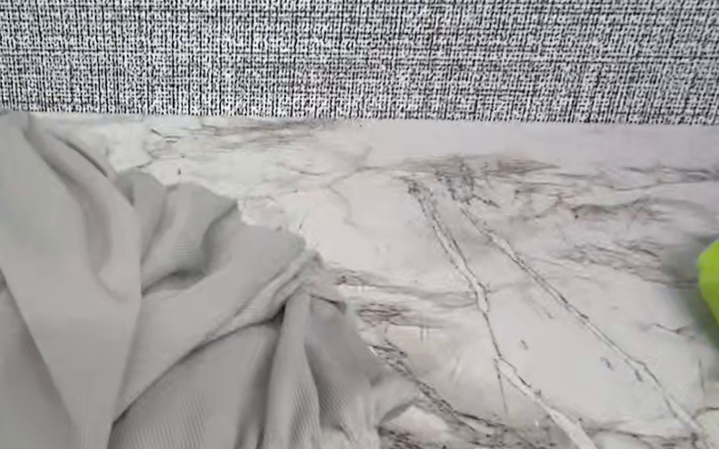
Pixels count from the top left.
Operator: Along the viewing direction, how far away is the light grey cloth at pixel 62,371 in mm? Return JSON.
Robot: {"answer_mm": 134}
Operator: How far off is the spot at 85,8 from whoever took this picture in mm? Return JSON.
Robot: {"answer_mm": 447}
Operator: The spot at 230,231 and the spot at 277,4: which of them is farther from the lens? Return JSON.
Robot: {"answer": "spot at 277,4"}
Operator: I'm trying to figure out if the spot at 690,105 or the spot at 35,399 is closer to the camera. Which? Return JSON.
Robot: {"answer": "spot at 35,399"}
Operator: What's the depth to the spot at 29,309 in mm? Return JSON.
Robot: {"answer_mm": 141}
Operator: From the camera, how far is the spot at 133,318 in mm? Return JSON.
Robot: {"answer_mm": 151}
